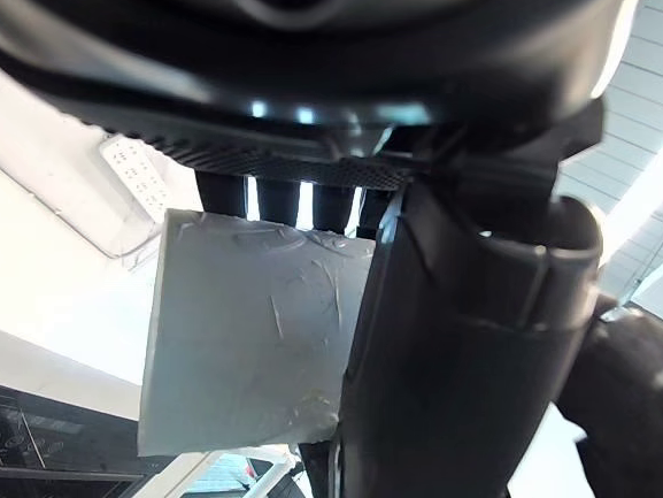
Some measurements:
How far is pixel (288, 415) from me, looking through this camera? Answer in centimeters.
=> Roughly 9.3 cm from the viewpoint.
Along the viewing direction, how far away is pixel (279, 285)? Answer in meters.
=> Close to 0.096 m.
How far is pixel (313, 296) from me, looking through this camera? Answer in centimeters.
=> Its depth is about 9.7 cm.
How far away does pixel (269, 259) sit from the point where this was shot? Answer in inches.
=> It's roughly 3.9 in from the lens.
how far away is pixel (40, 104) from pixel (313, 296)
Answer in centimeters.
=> Around 72.3 cm, point to point.
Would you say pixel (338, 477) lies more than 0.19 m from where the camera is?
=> no
